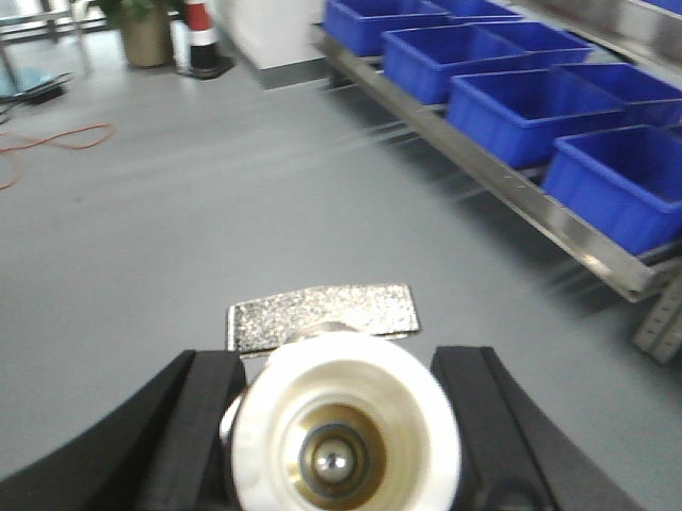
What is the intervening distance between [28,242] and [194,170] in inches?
24.91

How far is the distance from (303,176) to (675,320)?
4.275ft

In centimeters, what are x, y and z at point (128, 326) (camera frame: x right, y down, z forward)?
(-56.5, 26.6, 149.3)

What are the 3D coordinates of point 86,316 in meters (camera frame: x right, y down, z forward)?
(-0.693, 0.243, 1.518)

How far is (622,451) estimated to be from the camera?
1.244 meters

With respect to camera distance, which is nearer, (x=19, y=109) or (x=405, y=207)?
(x=405, y=207)

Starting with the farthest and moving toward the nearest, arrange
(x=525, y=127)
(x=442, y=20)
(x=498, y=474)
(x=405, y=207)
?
(x=442, y=20) > (x=405, y=207) > (x=525, y=127) > (x=498, y=474)

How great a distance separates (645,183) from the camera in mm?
1673

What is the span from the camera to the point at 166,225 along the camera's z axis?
1.828 m

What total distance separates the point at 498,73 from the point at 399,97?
364 mm

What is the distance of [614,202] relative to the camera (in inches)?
54.67

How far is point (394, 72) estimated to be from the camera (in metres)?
2.040

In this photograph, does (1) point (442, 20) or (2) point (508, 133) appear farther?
(1) point (442, 20)

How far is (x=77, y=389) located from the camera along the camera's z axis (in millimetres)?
1343

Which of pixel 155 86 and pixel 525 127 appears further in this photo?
pixel 155 86

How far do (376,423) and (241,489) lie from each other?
0.031 meters

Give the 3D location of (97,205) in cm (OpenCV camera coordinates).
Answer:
(-82.9, -9.4, 189.6)

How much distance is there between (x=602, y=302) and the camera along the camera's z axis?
1.609 metres

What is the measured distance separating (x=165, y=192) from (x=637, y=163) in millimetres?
1620

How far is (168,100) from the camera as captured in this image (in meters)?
2.497

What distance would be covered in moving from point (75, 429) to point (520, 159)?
4.697 ft

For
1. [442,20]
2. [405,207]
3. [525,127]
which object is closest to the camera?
[525,127]

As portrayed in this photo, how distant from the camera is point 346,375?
0.114 metres
